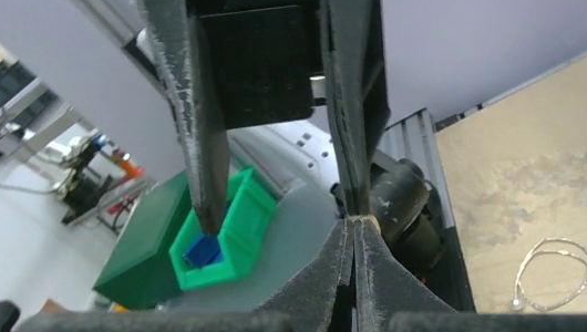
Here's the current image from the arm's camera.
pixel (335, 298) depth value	3.3in.
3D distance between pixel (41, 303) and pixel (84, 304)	9.0in.
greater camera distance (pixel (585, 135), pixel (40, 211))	Pixel (40, 211).
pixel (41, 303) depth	106.7in.
